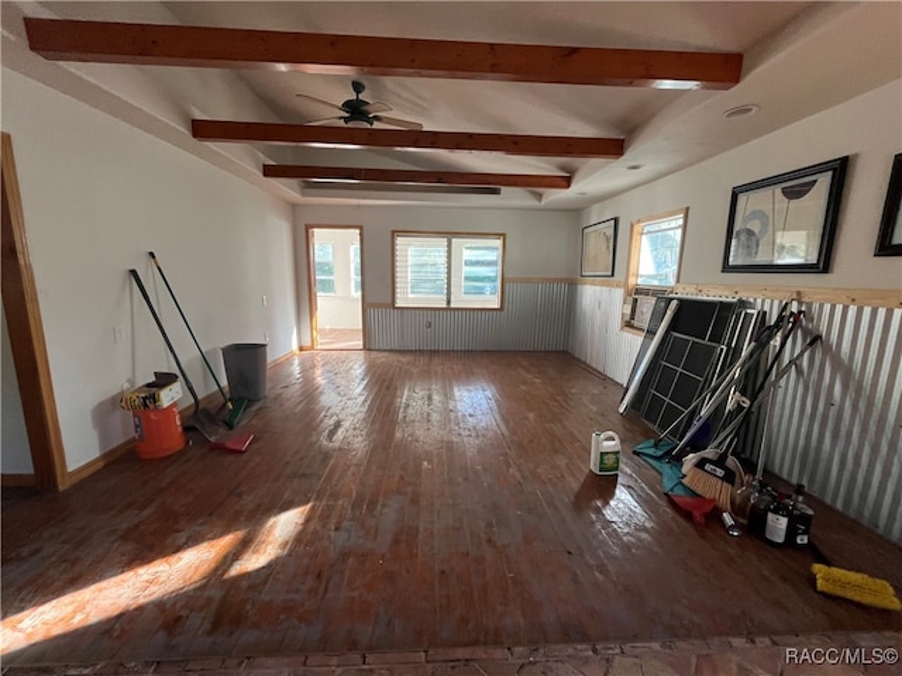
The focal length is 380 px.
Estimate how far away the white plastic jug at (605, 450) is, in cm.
269.9
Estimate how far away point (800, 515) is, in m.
1.98
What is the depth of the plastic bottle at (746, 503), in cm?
223.2
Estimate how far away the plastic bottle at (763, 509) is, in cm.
209.6
